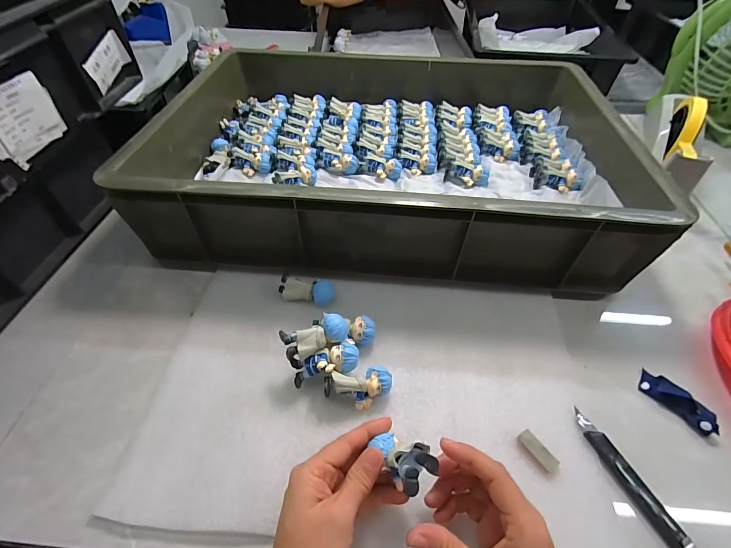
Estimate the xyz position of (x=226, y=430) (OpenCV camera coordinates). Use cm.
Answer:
(-12.4, 13.9, 32.4)

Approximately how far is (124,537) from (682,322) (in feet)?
1.881

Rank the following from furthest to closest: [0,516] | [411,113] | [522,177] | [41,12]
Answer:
[411,113], [522,177], [41,12], [0,516]

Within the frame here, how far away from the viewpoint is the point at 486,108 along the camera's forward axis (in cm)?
62.6

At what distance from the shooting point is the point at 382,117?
2.022ft

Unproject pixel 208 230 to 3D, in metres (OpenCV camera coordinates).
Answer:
(-0.177, -0.049, 0.409)

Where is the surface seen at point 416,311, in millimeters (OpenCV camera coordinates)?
(58, 43, 413)

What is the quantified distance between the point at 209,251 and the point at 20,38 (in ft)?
0.834

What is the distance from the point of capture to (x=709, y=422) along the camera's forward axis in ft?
1.064

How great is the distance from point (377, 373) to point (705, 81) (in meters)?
0.758

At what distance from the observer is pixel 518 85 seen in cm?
62.8

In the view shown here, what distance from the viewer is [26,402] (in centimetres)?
35.1

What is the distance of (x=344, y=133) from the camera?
1.895ft

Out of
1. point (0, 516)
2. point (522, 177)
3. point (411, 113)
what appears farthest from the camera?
point (411, 113)

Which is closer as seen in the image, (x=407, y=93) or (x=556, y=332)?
(x=556, y=332)

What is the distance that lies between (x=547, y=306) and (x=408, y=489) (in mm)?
279

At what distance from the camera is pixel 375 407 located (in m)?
0.341

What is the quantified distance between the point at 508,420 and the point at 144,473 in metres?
0.317

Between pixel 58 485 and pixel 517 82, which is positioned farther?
pixel 517 82

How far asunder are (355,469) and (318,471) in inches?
1.05

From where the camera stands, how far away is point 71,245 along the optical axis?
466mm

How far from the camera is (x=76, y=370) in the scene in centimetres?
37.2
